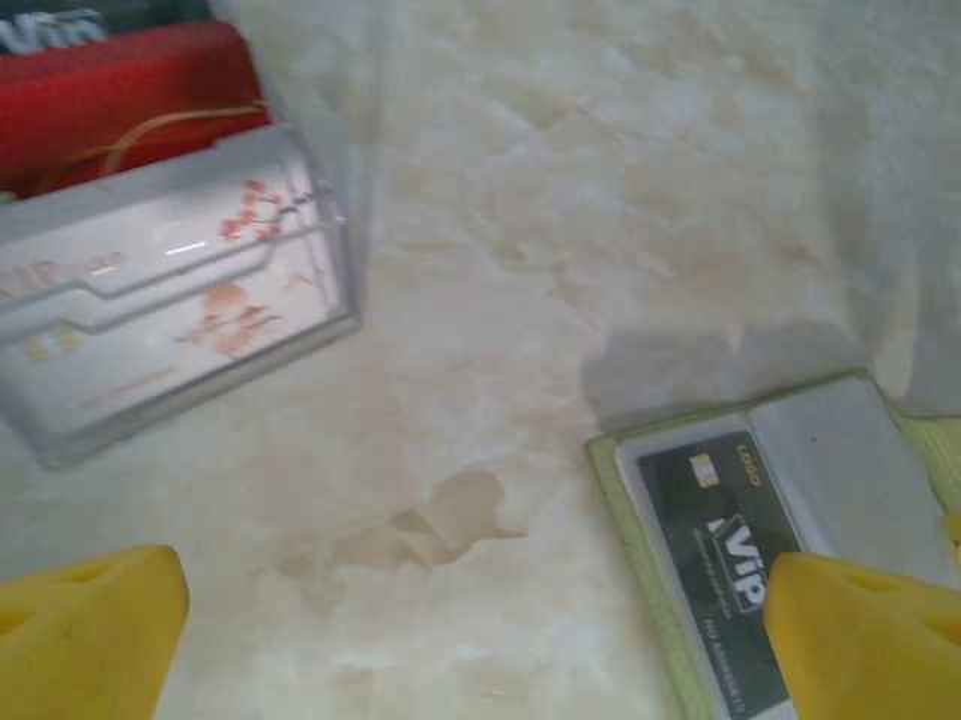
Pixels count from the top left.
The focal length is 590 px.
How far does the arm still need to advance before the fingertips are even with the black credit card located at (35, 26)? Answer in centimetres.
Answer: Along the tool axis, the black credit card located at (35, 26) sits beyond the tool tip by 11.3 centimeters.
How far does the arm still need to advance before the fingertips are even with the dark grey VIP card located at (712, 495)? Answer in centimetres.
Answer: Along the tool axis, the dark grey VIP card located at (712, 495) sits beyond the tool tip by 10.0 centimeters.
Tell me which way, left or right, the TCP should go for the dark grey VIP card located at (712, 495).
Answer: To bring the tool in line with the dark grey VIP card located at (712, 495), nudge it right.
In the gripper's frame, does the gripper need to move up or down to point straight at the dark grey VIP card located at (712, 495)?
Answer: For pointing at the dark grey VIP card located at (712, 495), the required vertical shift in the gripper's own frame is down.
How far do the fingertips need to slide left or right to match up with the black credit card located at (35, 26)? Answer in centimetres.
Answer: For the fingers to line up with the black credit card located at (35, 26), the hand should shift 12.0 centimeters to the left.
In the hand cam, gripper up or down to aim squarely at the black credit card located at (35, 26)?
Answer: Pointing the TCP at the black credit card located at (35, 26) means moving it in the image up.
